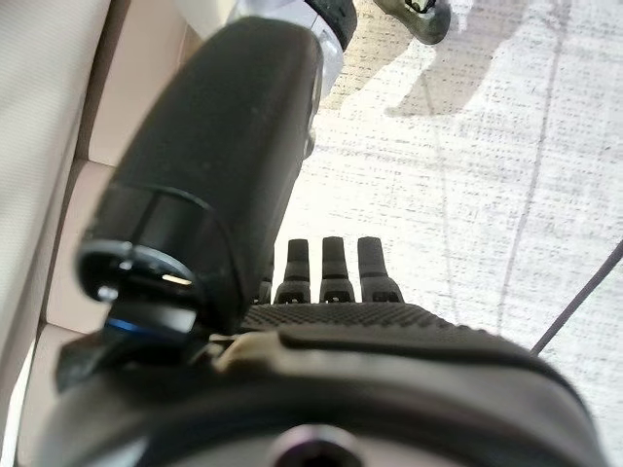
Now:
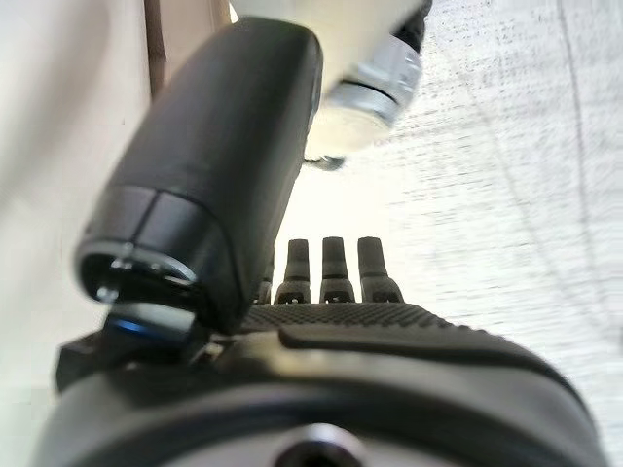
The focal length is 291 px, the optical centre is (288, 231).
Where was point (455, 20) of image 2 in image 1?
[455, 62]
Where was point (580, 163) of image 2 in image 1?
[520, 239]
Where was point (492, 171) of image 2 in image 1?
[438, 217]
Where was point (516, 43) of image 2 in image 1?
[503, 105]
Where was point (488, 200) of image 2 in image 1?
[425, 243]
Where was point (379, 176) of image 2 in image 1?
[335, 185]
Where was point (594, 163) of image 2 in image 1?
[532, 243]
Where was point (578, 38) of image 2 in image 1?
[562, 121]
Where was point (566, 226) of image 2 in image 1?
[486, 291]
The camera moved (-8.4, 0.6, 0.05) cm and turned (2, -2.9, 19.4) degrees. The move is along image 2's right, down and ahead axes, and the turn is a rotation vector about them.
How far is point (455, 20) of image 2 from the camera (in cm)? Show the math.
In image 1: (455, 62)
Lens distortion: small
Corrected for the turn = (455, 62) rotated by (-2, 2.9, -19.4) degrees = (406, 23)
Disparity in x = 406 - 455 = -49 px
Pixels from centre = 406 - 288 = 118 px
Depth = (focal length * move right - pixels from centre * move ahead) / disparity = (291 * (-8.4) - 118 * 0.05) / (-49) = (-2444.4 - 5.9) / (-49) = -2450.3 / (-49) = 50.0 cm
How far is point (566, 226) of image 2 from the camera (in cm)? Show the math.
In image 1: (486, 291)
Lens distortion: small
Corrected for the turn = (486, 291) rotated by (-2, 2.9, -19.4) degrees = (520, 229)
Disparity in x = 520 - 566 = -46 px
Pixels from centre = 520 - 288 = 232 px
Depth = (focal length * move right - pixels from centre * move ahead) / disparity = (291 * (-8.4) - 232 * 0.05) / (-46) = (-2444.4 - 11.6) / (-46) = -2456 / (-46) = 53.4 cm
